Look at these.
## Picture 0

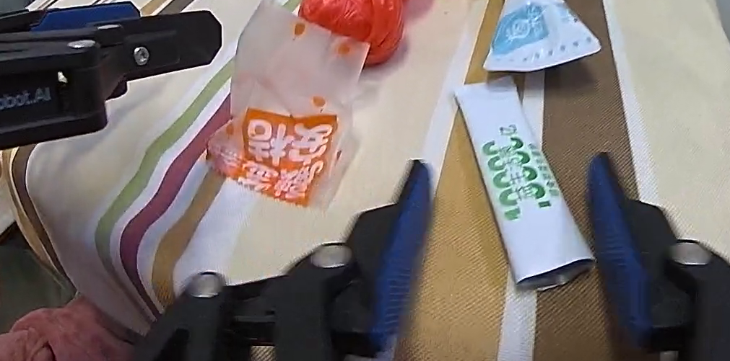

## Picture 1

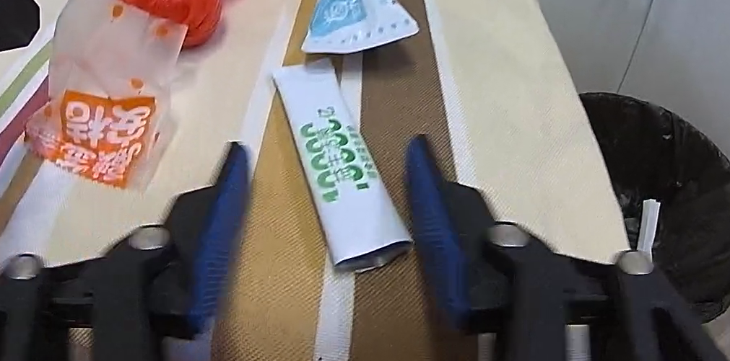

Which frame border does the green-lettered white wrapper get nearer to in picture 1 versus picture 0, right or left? Left
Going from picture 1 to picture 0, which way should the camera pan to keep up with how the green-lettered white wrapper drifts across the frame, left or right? Right
